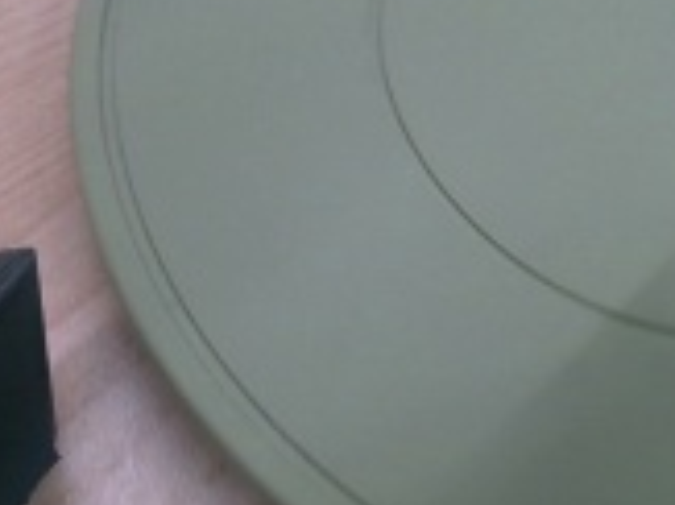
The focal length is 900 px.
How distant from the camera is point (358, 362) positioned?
92mm

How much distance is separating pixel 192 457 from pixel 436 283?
3.6 cm

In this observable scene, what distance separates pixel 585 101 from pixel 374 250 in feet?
0.122

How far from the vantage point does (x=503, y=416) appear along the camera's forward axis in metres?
0.092

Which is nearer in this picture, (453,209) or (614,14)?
(453,209)

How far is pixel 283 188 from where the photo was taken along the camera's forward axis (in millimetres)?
100

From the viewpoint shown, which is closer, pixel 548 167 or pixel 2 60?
pixel 548 167

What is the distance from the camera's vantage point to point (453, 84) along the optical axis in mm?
112

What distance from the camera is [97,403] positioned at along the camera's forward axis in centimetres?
10.9

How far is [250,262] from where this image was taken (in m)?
0.096

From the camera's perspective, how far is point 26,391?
0.270 feet

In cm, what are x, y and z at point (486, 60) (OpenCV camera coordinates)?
(1.9, -2.5, 11.5)

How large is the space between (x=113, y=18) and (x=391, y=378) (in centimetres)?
5.6

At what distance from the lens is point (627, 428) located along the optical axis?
93 millimetres

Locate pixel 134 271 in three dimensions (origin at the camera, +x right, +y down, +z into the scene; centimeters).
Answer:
(-2.2, 0.2, 9.8)

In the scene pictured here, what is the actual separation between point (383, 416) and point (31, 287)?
0.036 m

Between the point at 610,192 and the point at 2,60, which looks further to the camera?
the point at 2,60

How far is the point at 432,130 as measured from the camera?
107mm

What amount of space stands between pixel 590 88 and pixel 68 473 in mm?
80

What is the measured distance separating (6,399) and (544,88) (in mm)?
74

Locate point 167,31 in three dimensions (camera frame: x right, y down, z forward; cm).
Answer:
(-2.1, -2.7, 11.0)
